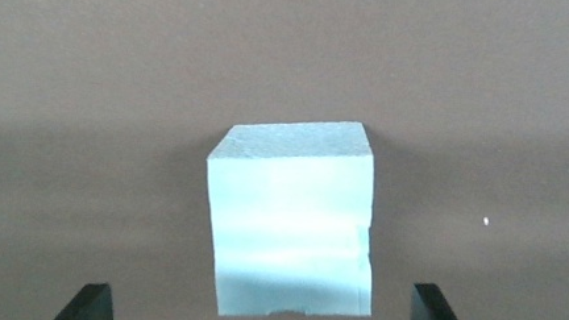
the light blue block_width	2.2 in
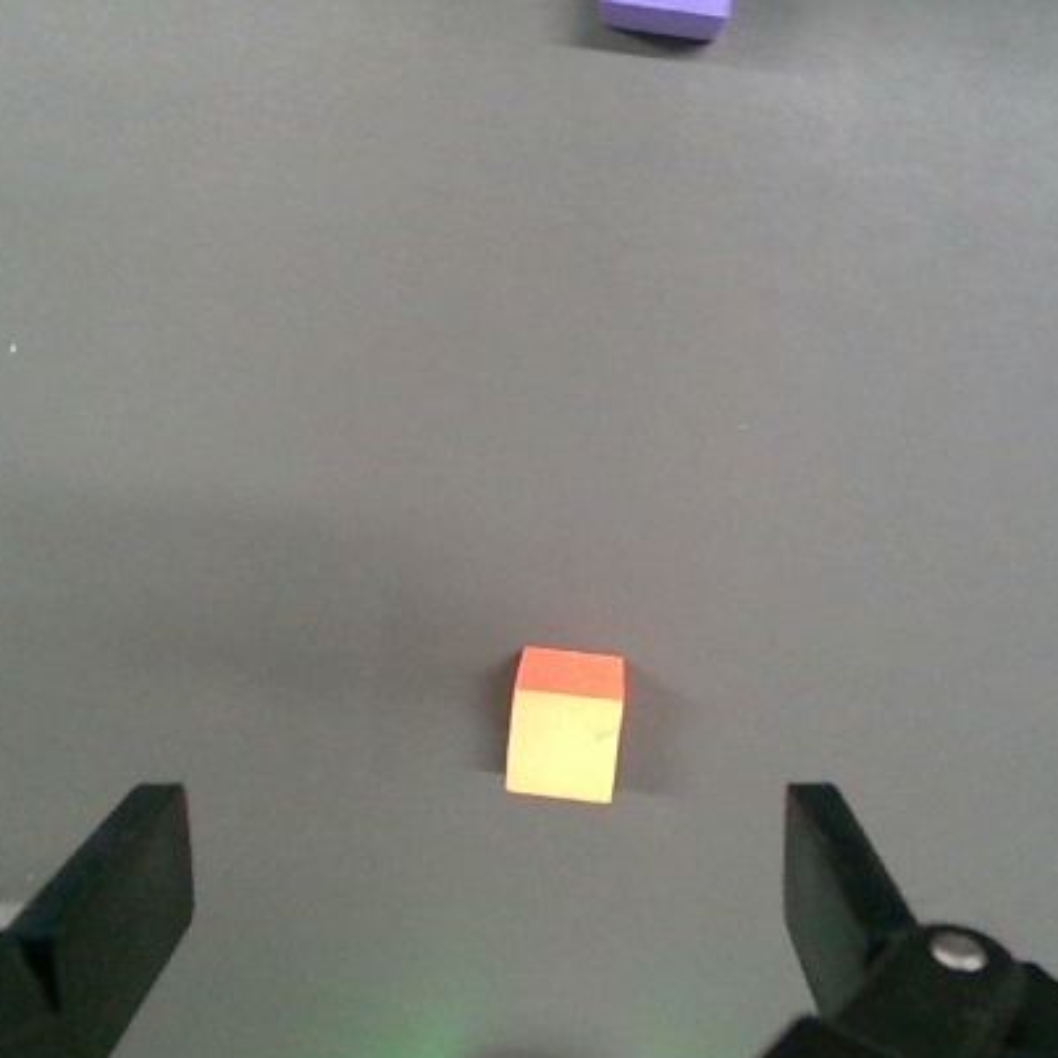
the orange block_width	2.3 in
